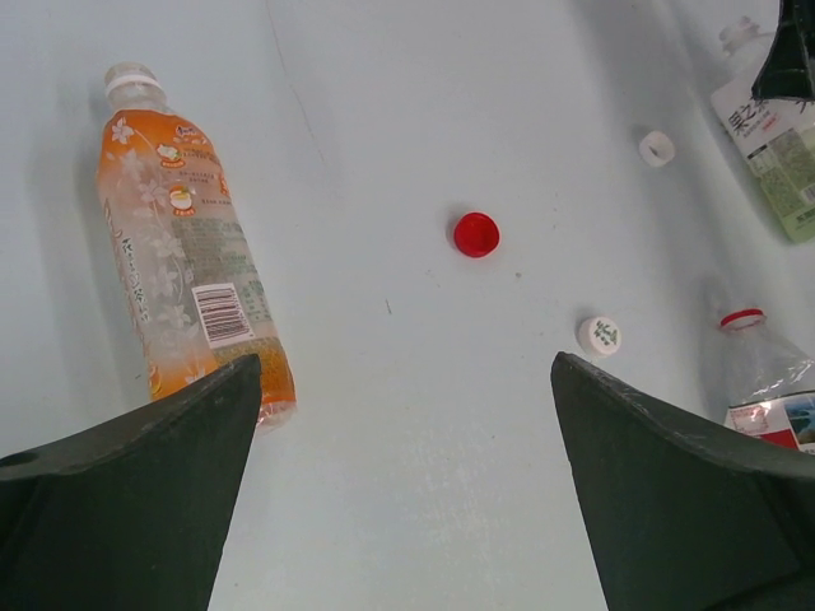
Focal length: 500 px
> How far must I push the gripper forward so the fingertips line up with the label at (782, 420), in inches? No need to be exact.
3 inches
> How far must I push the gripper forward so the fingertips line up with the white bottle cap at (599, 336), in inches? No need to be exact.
6 inches
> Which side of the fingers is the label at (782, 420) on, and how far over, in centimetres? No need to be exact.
right 27 centimetres
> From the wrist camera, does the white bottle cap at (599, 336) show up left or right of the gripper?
right
